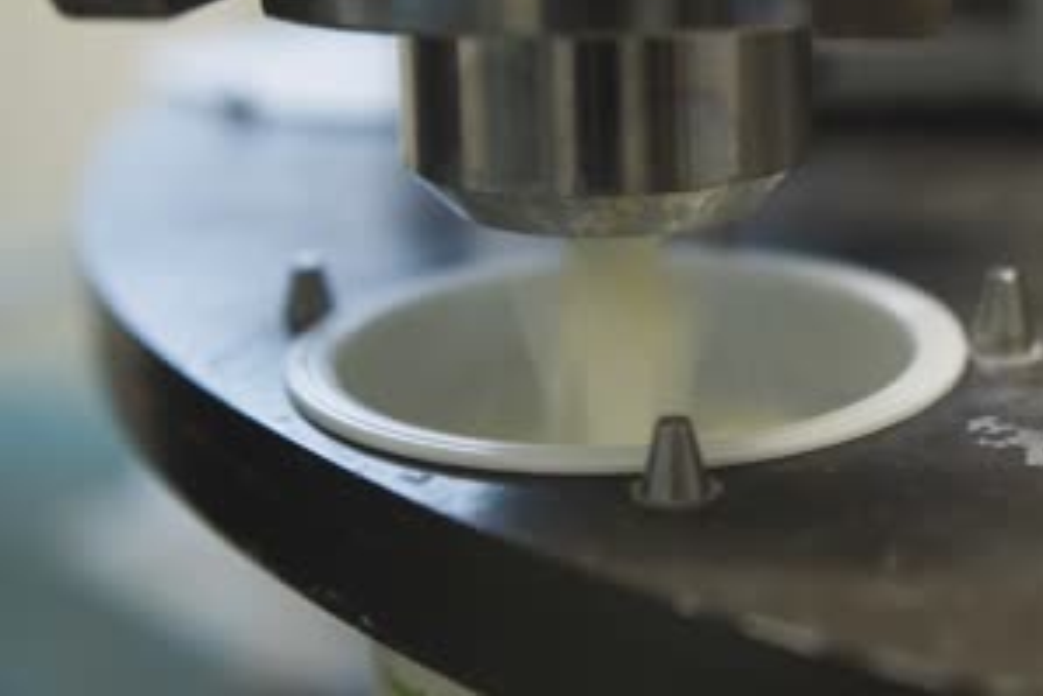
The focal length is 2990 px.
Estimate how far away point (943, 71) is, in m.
0.593
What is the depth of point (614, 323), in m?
0.425
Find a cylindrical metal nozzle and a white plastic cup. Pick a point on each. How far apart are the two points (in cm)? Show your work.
Cylindrical metal nozzle: pixel (607, 127), depth ≈ 37.0 cm
White plastic cup: pixel (743, 368), depth ≈ 45.7 cm
Difference in the image plane ≈ 3.7 cm
Depth difference = 45.7 − 37.0 = 8.7 cm
Total distance = √(difference in the image plane² + depth difference²) = √(3.7² + 8.7²) = 9.5 cm
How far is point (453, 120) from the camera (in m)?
0.375
